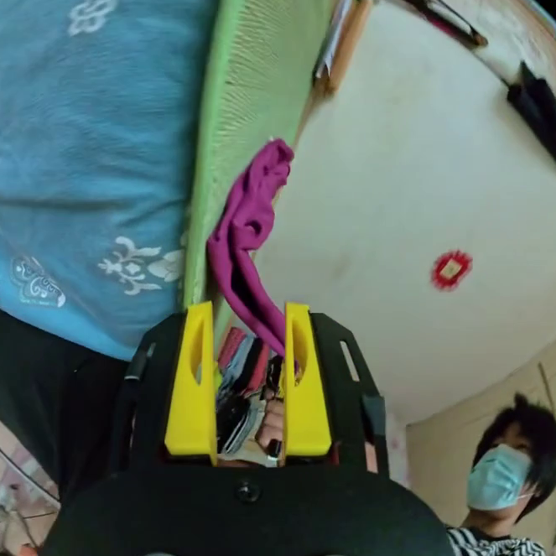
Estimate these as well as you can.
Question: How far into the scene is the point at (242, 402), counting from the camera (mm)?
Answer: about 1402 mm

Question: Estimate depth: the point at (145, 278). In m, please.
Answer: about 0.191 m

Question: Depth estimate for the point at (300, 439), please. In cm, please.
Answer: about 5.9 cm

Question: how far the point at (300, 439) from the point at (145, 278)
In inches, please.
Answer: about 7.5 in

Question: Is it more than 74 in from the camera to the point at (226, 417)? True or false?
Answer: false

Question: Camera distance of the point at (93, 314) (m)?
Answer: about 0.212 m

